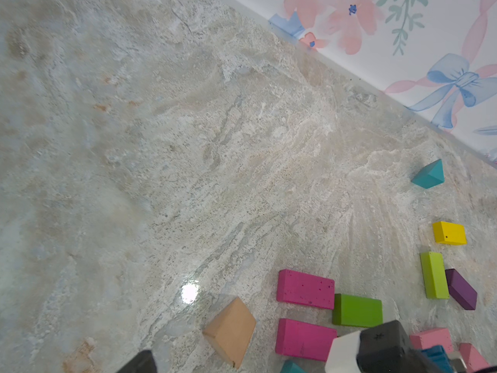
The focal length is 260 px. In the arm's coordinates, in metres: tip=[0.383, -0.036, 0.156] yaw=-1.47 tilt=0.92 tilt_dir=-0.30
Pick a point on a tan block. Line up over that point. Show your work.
Tan block: at (228, 333)
Spot straight below the gripper: (213, 339)
Gap right in the image ≈ 0.012 m
Gap up in the image ≈ 0.004 m
Image right, in the arm's axes = (cos(yaw), sin(yaw)) = (cos(-1.47), sin(-1.47)) = (0.101, -0.995)
Image up, in the arm's axes = (-sin(yaw), cos(yaw)) = (0.995, 0.101)
Move = gap right × image right + gap up × image up = 0.012 × (0.101, -0.995) + 0.004 × (0.995, 0.101) = (0.005, -0.012) m
Target = tip + move = (0.383, -0.036) + (0.005, -0.012) = (0.388, -0.048) m
Length of the move = √(0.005² + (-0.012)²) = 0.013 m
Lined up before moving (within 0.02 m)? 0.013 < 0.02, so yes
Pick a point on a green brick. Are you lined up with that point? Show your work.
Green brick: at (356, 311)
Spot straight below the gripper: (213, 339)
Gap right in the image ≈ 0.158 m
Gap up in the image ≈ 0.018 m
Image right, in the arm's axes = (cos(yaw), sin(yaw)) = (cos(-1.47), sin(-1.47)) = (0.101, -0.995)
Image up, in the arm's axes = (-sin(yaw), cos(yaw)) = (0.995, 0.101)
Move = gap right × image right + gap up × image up = 0.158 × (0.101, -0.995) + 0.018 × (0.995, 0.101) = (0.034, -0.155) m
Target = tip + move = (0.383, -0.036) + (0.034, -0.155) = (0.417, -0.191) m
Length of the move = √(0.034² + (-0.155)²) = 0.159 m
Lined up (within 0.02 m)? 0.159 ≥ 0.02, so no
